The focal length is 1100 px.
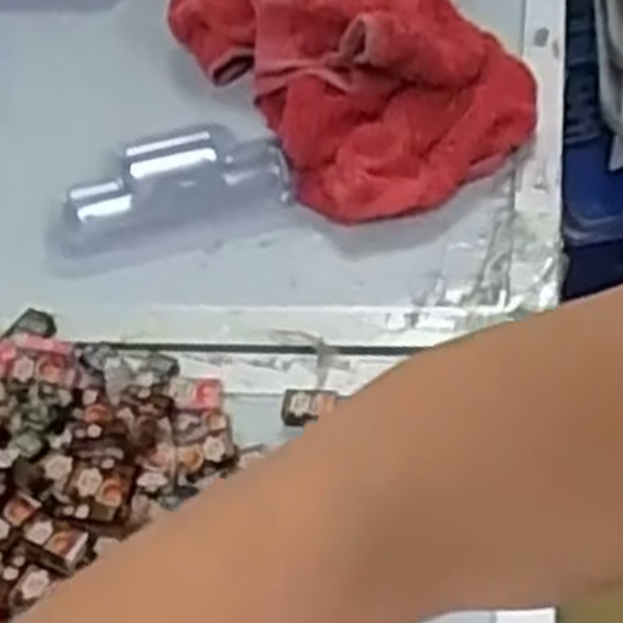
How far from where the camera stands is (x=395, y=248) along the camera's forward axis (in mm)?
584

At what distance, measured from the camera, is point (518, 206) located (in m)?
0.585

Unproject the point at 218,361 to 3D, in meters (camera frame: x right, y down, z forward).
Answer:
(-0.046, 0.025, 0.551)

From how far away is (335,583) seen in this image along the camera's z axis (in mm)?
298

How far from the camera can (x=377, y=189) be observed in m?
0.573

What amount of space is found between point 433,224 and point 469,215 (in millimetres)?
20

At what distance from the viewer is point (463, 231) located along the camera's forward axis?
583 millimetres

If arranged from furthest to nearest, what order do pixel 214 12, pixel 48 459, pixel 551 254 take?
pixel 214 12
pixel 551 254
pixel 48 459

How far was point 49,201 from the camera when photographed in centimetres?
62.7

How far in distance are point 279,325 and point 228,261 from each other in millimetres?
55

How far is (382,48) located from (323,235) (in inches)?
3.97

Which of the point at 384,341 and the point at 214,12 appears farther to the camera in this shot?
the point at 214,12

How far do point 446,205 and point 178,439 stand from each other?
19.5cm

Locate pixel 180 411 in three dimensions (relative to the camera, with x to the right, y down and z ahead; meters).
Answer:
(-0.061, 0.048, 0.525)

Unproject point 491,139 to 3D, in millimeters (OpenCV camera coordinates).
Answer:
(96, -92, 591)

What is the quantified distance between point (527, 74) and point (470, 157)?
0.085 metres

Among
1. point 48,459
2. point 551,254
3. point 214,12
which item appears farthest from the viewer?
point 214,12

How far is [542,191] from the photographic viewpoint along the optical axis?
0.590 m

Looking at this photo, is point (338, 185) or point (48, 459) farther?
point (338, 185)

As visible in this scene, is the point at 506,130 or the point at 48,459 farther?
the point at 506,130

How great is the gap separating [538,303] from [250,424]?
15.7 centimetres

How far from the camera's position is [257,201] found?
0.610 meters

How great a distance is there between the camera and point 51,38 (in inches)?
28.23
